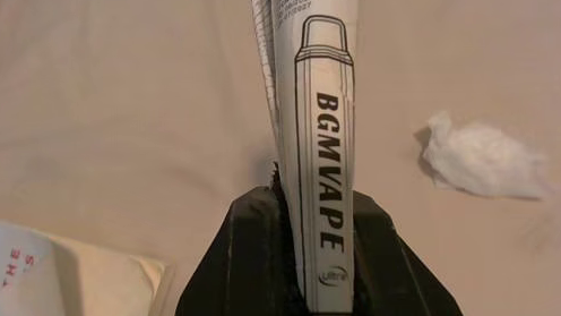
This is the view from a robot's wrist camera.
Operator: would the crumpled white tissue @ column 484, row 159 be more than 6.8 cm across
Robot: no
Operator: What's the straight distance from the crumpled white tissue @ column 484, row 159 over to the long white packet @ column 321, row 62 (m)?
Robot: It's about 0.226 m.
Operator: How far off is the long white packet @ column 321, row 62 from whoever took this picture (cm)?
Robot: 7.1 cm, roughly.
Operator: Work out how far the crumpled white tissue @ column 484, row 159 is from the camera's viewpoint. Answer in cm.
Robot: Estimated at 26.1 cm.
